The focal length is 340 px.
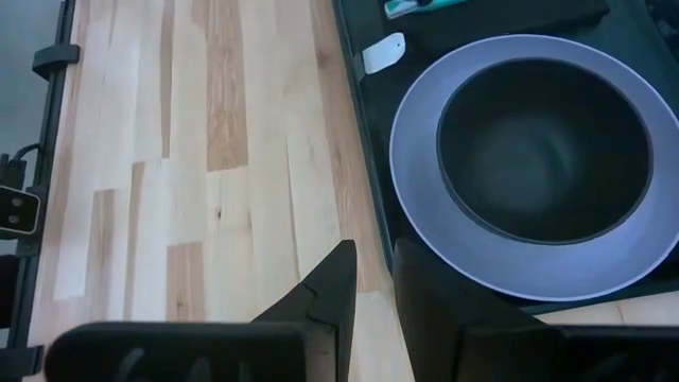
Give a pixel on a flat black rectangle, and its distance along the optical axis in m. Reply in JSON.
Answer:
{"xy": [499, 16], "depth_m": 0.383}

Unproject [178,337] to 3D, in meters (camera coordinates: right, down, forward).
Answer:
(-0.017, 0.015, 0.035)

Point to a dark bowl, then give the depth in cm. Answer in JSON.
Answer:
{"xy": [541, 138], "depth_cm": 30.5}

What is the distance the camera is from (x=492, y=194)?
30.8 centimetres

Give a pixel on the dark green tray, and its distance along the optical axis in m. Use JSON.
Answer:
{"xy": [365, 159], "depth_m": 0.339}

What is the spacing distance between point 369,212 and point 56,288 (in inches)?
12.85

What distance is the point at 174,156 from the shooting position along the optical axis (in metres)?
0.38

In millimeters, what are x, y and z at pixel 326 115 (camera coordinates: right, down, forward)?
(-16, -85, 377)

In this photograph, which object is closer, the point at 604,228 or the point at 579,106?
the point at 604,228

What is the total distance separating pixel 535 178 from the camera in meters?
0.30

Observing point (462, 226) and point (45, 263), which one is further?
point (45, 263)

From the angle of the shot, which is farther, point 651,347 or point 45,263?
point 45,263

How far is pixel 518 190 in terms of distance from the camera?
1.002 ft

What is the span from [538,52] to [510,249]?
0.652ft

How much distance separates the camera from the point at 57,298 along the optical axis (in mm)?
342

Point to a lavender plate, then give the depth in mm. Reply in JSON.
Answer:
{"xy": [413, 159], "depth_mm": 334}

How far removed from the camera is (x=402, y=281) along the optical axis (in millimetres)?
92

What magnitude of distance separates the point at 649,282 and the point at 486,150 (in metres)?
0.17

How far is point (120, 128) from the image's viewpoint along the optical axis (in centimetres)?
39.8

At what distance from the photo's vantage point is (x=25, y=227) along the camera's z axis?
34.8 cm

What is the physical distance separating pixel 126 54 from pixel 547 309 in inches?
21.43
